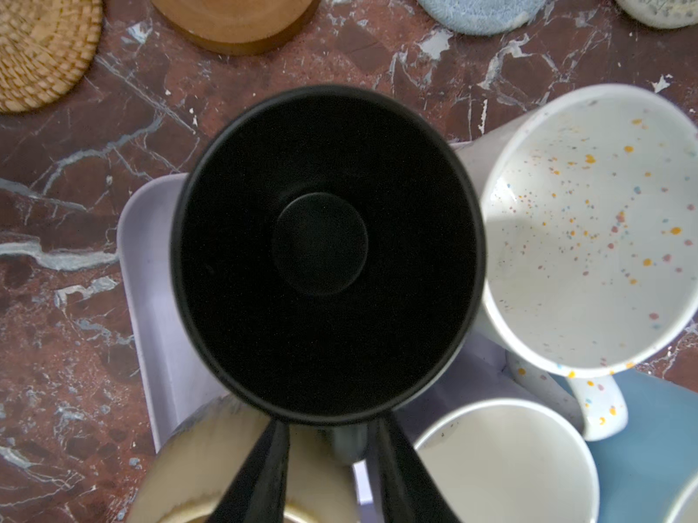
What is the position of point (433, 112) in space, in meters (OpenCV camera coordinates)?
(0.052, -0.088, 0.187)

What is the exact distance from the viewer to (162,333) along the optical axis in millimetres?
171

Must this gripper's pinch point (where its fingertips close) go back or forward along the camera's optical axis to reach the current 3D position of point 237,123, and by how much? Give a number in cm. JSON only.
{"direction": "back", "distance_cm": 2.0}

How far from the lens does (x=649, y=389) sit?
0.138 meters

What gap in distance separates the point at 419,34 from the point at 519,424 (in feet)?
0.684

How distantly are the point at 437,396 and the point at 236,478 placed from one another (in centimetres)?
8.3

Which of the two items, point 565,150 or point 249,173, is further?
point 565,150

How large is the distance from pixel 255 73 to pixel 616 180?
0.185 metres

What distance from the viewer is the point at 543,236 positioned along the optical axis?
0.572 ft

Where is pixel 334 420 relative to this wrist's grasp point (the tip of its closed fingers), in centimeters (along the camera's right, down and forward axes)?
(0.2, -1.0, -1.4)

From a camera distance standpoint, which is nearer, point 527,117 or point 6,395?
point 527,117

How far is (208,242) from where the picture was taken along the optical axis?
0.091 m

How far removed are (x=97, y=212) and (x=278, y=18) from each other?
0.146 metres

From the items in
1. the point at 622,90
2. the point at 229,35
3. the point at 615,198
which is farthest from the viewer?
the point at 229,35

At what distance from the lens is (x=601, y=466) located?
12.5 centimetres

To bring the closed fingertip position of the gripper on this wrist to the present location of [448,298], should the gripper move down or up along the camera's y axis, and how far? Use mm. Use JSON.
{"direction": "up", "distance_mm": 39}

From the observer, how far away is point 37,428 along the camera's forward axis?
0.170m

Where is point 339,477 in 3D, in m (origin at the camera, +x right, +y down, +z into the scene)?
(-0.004, 0.086, 0.124)

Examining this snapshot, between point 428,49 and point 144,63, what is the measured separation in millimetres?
167

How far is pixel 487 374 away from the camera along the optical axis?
5.25 inches

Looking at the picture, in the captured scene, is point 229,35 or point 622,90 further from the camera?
point 229,35

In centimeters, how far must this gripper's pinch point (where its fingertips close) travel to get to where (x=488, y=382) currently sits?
7.1

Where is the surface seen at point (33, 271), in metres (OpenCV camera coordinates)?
(-0.185, 0.005, 0.162)

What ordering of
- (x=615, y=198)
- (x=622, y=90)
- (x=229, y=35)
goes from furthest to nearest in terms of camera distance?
(x=229, y=35), (x=615, y=198), (x=622, y=90)

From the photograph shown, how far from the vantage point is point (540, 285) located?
16.6 centimetres

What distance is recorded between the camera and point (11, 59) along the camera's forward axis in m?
0.145

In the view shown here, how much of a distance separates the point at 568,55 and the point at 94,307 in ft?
1.088
